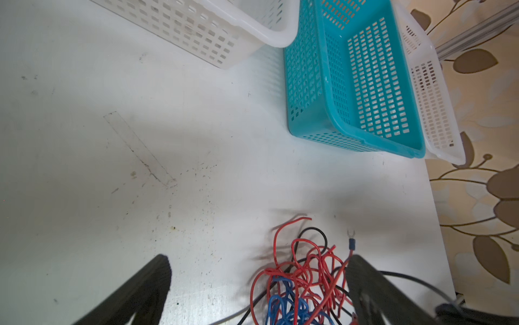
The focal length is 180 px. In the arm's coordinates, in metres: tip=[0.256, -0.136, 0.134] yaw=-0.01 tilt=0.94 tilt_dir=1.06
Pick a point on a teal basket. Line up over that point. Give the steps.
Teal basket: at (352, 104)
Going straight down, the gripper lands at: (196, 244)
Offset right in the image ≈ 0.310 m
Offset up in the image ≈ 0.260 m
Image right, in the arm's axes = (cos(yaw), sin(yaw)) = (cos(-0.01), sin(-0.01)) = (1.000, -0.010)
Image up, in the arm's axes = (-sin(yaw), cos(yaw)) = (0.010, 1.000)
Move = offset right × image right + offset up × image up = 0.310 × (1.000, -0.010) + 0.260 × (0.010, 1.000) = (0.313, 0.257) m
Target = tip + move = (0.256, -0.136) + (0.313, 0.257) = (0.569, 0.121) m
Length of the move = √(0.313² + 0.257²) = 0.405 m
Lined up before moving (within 0.02 m)? 0.405 ≥ 0.02, so no
